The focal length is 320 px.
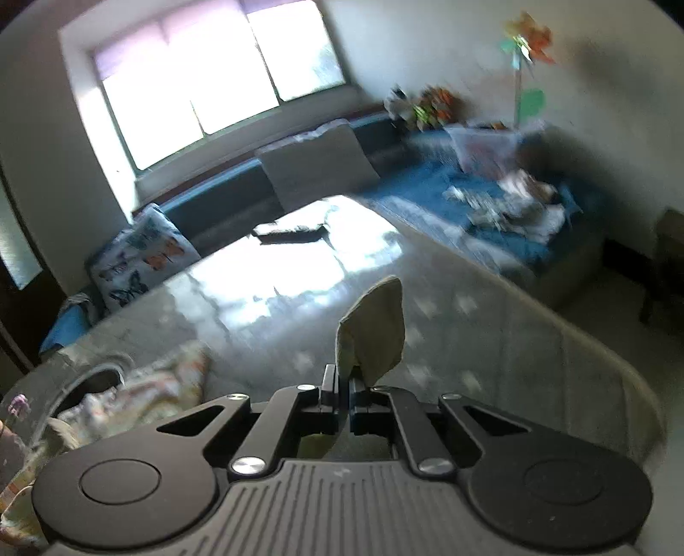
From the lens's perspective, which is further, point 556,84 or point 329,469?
point 556,84

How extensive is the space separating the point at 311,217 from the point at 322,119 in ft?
7.071

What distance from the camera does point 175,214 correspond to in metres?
1.701

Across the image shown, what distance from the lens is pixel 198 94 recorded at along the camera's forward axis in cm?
209.0

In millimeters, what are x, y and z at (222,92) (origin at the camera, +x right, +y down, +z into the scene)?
(-1003, -1728, 2156)

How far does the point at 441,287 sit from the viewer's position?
0.314 metres

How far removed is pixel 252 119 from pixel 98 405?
8.476 feet

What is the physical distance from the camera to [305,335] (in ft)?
1.067

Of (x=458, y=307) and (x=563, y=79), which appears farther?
(x=563, y=79)

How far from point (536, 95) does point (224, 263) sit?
119.5 cm

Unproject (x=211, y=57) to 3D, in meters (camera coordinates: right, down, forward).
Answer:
(-1.099, -2.027, 1.956)

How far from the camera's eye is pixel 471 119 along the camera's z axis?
146.6cm

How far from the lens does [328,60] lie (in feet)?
7.530

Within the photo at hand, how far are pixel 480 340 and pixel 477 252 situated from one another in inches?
29.91

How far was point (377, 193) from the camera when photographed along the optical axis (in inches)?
64.12

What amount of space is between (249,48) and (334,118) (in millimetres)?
1050

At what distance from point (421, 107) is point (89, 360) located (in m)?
2.014

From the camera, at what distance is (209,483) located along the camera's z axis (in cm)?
4.8

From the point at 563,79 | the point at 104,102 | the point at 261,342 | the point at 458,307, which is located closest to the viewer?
the point at 458,307

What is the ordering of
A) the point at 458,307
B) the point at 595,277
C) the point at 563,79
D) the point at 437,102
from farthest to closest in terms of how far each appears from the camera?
the point at 437,102 → the point at 595,277 → the point at 563,79 → the point at 458,307

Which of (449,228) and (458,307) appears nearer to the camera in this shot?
(458,307)

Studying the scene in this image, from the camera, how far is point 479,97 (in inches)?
52.06

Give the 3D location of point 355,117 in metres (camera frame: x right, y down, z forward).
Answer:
(0.108, -1.366, 2.161)
